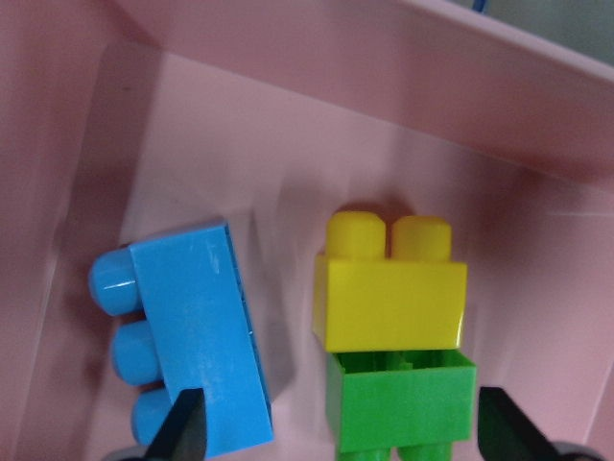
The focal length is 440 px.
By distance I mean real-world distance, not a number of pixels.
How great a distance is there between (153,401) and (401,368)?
0.109 m

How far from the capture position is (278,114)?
0.213m

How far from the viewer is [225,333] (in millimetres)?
190

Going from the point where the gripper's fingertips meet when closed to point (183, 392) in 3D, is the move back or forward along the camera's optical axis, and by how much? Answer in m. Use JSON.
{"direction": "back", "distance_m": 0.020}

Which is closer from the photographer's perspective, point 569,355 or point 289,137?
point 289,137

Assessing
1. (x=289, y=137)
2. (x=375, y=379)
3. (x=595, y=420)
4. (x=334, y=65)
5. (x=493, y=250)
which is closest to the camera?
(x=334, y=65)

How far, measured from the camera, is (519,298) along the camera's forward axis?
0.814 ft

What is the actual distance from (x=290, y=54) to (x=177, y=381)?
141 millimetres

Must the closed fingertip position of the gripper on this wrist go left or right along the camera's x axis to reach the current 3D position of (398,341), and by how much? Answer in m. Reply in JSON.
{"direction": "right", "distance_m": 0.027}

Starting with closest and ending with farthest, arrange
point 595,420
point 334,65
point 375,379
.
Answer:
point 334,65, point 375,379, point 595,420

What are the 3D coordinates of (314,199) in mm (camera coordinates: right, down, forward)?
(2, -16, 221)

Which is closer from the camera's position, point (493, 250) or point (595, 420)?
point (493, 250)

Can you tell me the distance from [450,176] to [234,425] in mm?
160

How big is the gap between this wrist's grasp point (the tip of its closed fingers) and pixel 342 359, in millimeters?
46

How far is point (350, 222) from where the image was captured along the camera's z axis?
20.4 centimetres

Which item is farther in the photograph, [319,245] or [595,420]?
[595,420]

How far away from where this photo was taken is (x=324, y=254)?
223 millimetres

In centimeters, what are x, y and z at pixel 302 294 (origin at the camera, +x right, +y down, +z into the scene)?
(-0.3, 3.1, 22.6)

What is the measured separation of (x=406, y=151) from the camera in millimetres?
226

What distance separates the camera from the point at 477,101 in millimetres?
163

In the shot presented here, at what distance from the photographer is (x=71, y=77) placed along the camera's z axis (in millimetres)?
173

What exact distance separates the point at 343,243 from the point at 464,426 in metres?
0.101

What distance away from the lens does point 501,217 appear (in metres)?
0.239

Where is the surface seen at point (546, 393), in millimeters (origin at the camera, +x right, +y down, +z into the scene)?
(139, 94, 260)

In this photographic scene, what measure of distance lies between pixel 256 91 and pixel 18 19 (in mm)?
102

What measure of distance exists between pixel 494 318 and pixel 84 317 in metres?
0.212

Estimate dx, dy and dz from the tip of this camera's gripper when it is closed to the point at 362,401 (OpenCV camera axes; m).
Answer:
(0.011, 0.016, 0.034)
